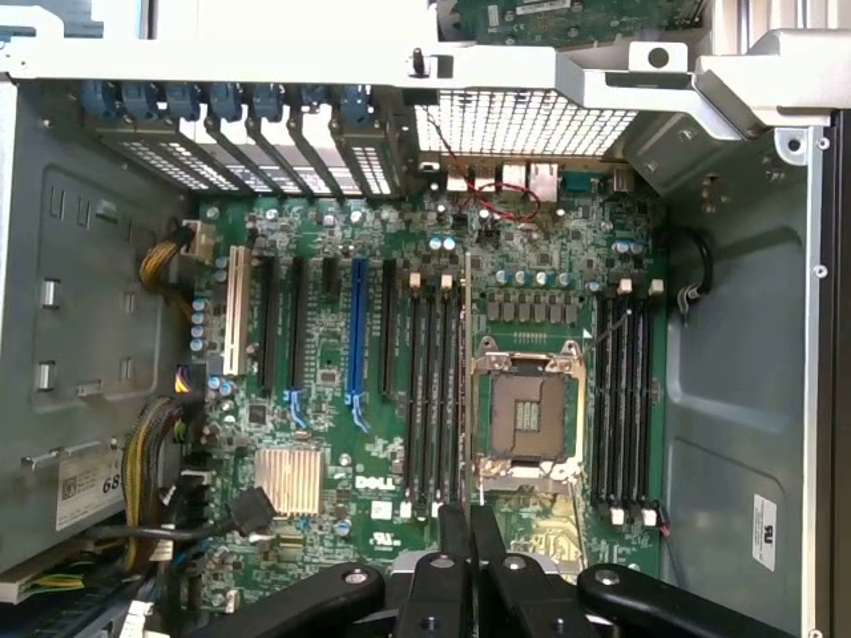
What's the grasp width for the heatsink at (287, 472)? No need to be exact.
0.04 m, roughly.

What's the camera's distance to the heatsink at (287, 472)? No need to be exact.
I'd estimate 0.35 m.

